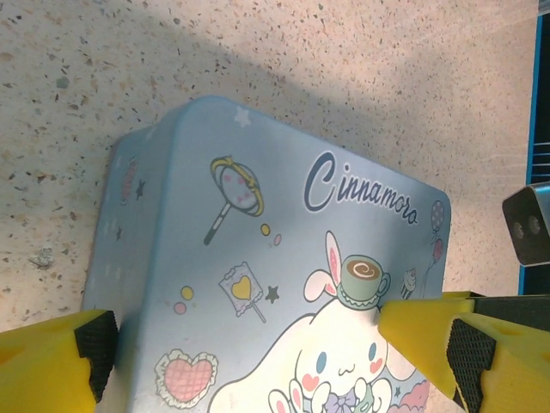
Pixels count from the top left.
Q1. Which of the surface at x=55, y=310 or the surface at x=178, y=130 is the shorter distance from the camera? Use a full sentence.
A1. The surface at x=55, y=310 and the surface at x=178, y=130 differ in depth, and the closer of them is the surface at x=178, y=130.

Q2. How far does the camera sit from the surface at x=60, y=180? Use a full sentence.
A2. Judging by eye, the surface at x=60, y=180 is 135 millimetres from the camera.

Q3. Checking: how far is the surface at x=92, y=359 from the surface at x=178, y=130? Use a full sentence.
A3. Taking depth into account, the surface at x=92, y=359 and the surface at x=178, y=130 are 62 millimetres apart.

Q4. depth from camera for the surface at x=39, y=292
Use a full sentence.
A4. Looking through the camera, the surface at x=39, y=292 is about 132 millimetres away.

Q5. Between the surface at x=111, y=148 and the surface at x=92, y=359, what's closest to the camera? Use a full sentence.
A5. Out of the surface at x=111, y=148 and the surface at x=92, y=359, closest to the camera is the surface at x=92, y=359.

Q6. Give me the range from the camera to the surface at x=82, y=176. Use a full sentence.
A6. Judging by eye, the surface at x=82, y=176 is 140 millimetres from the camera.

Q7. I'm wondering how far the surface at x=111, y=148 is from the surface at x=55, y=310. Use a full sentence.
A7. In the real scene, the surface at x=55, y=310 and the surface at x=111, y=148 are separated by 71 millimetres, point to point.

